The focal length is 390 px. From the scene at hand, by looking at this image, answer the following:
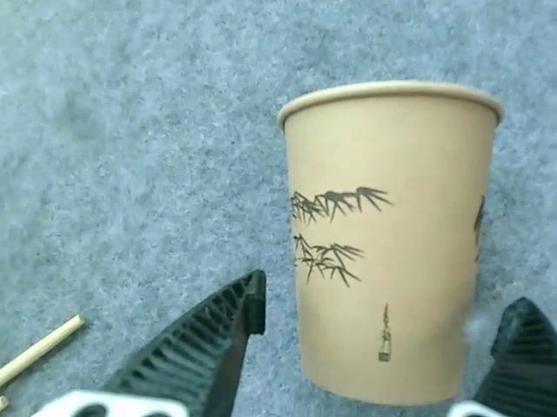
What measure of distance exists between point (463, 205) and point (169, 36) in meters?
0.153

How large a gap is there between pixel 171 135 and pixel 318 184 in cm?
9.3

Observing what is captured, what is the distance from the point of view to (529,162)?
0.172 m

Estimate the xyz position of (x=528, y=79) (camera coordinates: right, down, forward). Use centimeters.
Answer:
(10.9, -5.9, 17.8)

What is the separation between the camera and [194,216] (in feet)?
0.563

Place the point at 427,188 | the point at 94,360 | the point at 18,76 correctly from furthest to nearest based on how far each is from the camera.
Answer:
the point at 18,76, the point at 94,360, the point at 427,188

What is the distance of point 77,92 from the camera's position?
183 mm

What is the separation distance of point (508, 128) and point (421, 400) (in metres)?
0.126

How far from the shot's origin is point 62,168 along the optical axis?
177mm

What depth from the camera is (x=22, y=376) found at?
0.162 metres

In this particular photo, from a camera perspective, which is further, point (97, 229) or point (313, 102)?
point (97, 229)

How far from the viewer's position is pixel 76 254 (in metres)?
0.170

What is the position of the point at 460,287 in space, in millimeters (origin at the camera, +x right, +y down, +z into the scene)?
(49, 22, 112)

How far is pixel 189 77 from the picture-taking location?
0.182 meters

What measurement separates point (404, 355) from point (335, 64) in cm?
13.0

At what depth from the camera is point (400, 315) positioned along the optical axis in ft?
0.356

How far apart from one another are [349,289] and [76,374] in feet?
0.410

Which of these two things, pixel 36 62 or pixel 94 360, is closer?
pixel 94 360

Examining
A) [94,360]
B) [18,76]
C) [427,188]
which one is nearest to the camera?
[427,188]

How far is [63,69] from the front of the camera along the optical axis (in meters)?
0.185

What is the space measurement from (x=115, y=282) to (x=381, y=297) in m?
0.116

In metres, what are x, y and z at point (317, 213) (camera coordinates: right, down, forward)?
(0.008, 0.001, 0.114)
